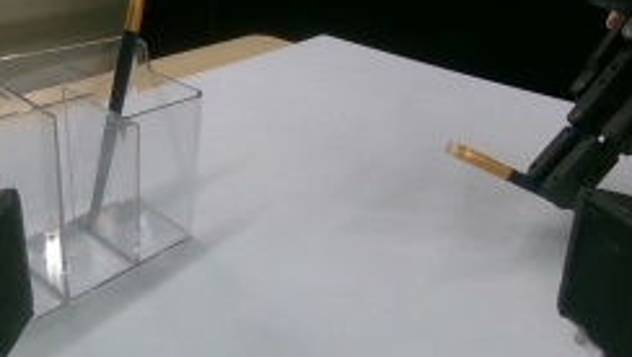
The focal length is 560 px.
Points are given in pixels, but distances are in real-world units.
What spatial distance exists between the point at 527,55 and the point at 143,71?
43.64 inches

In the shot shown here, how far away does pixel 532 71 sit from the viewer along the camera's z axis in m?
1.246

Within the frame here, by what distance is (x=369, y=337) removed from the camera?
268mm

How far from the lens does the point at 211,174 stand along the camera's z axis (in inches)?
14.83

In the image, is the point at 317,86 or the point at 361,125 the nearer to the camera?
the point at 361,125

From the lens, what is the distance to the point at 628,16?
339 millimetres

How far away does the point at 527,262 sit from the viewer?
1.132 ft

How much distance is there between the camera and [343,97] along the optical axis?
0.541 metres

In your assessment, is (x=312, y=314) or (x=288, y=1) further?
(x=288, y=1)

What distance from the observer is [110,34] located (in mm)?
1886

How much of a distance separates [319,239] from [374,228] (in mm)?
38

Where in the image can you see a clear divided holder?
(40, 166)

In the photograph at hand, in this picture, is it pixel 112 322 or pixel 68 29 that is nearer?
pixel 112 322

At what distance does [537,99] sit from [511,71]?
71.2cm

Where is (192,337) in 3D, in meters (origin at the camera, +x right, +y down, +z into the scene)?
(-0.055, 0.071, 0.247)

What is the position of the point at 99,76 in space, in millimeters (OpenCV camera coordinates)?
(-113, -54, 280)

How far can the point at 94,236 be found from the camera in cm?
24.4

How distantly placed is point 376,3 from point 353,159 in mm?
1058
